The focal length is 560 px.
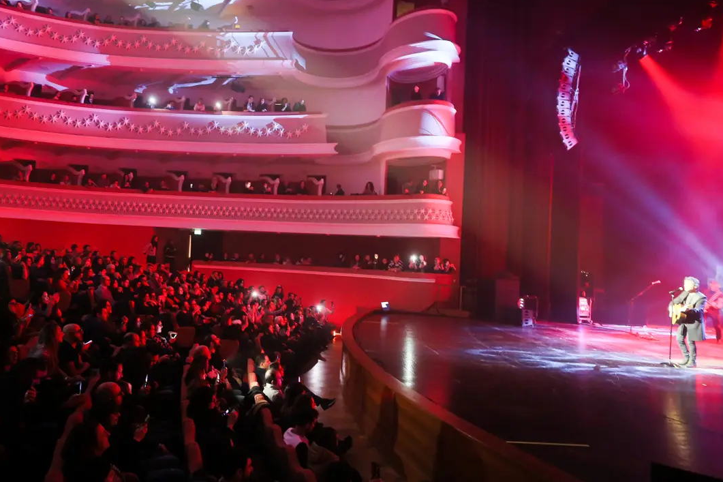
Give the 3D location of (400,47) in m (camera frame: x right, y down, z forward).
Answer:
(1.05, -5.49, 16.03)

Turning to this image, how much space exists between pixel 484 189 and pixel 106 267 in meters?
9.47

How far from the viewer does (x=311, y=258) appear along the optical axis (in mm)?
17796

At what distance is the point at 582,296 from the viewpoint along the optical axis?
1275 centimetres

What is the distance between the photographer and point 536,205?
12.8m

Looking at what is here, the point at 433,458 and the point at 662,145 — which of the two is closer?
the point at 433,458

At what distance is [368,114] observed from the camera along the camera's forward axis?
735 inches

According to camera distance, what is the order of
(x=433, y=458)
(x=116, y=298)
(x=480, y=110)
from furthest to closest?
1. (x=480, y=110)
2. (x=116, y=298)
3. (x=433, y=458)

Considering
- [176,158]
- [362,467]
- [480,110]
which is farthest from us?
[176,158]

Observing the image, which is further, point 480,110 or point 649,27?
point 480,110

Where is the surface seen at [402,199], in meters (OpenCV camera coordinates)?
(1.06, -1.13, 15.35)

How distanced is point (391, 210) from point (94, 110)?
952 centimetres

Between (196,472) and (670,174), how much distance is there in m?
12.1

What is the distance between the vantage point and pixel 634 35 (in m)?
9.02

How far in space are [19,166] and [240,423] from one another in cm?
1582

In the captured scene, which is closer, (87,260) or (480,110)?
(87,260)

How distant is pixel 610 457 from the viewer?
374 centimetres

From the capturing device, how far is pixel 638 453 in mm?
3884

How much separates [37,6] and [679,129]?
18.3 metres

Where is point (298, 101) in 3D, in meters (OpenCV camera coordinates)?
(-2.11, -4.59, 18.27)

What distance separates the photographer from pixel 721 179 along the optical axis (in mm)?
11895

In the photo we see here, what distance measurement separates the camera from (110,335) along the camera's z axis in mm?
5235

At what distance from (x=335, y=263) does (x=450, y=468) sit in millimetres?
13869
